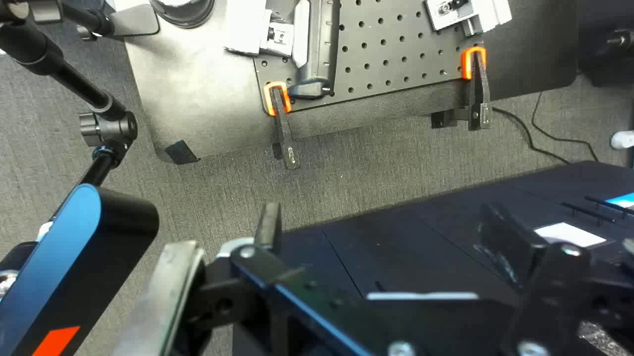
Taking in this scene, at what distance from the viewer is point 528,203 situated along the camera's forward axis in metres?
1.201

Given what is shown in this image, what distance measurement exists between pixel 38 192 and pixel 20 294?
4.331ft

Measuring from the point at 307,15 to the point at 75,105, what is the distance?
1087 millimetres

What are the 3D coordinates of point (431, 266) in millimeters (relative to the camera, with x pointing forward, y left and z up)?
(943, -297, -229)

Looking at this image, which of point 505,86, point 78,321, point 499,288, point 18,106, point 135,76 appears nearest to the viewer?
point 78,321

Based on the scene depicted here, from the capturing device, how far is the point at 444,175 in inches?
58.24

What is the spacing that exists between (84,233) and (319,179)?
1.239 meters

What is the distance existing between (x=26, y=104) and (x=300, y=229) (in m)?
0.976

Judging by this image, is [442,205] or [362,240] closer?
[362,240]

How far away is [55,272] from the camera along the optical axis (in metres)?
0.159

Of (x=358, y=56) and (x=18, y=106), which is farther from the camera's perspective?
(x=18, y=106)

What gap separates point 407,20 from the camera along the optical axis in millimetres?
463

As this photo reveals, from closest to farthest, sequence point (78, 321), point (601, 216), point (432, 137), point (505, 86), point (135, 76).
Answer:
point (78, 321) → point (135, 76) → point (505, 86) → point (601, 216) → point (432, 137)

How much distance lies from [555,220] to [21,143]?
1.659 m

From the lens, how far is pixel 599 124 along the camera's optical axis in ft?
5.076

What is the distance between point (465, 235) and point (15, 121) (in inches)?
56.50

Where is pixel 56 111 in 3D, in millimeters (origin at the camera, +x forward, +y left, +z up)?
(1165, 836, 218)

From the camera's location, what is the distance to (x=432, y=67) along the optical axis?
0.485 meters

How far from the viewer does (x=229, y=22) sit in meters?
0.417

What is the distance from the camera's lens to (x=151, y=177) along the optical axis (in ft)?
4.179

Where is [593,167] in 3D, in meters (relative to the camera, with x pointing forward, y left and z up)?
(1.397, -1.061, 0.042)

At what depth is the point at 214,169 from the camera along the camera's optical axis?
1309mm

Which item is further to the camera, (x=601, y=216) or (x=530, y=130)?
(x=530, y=130)
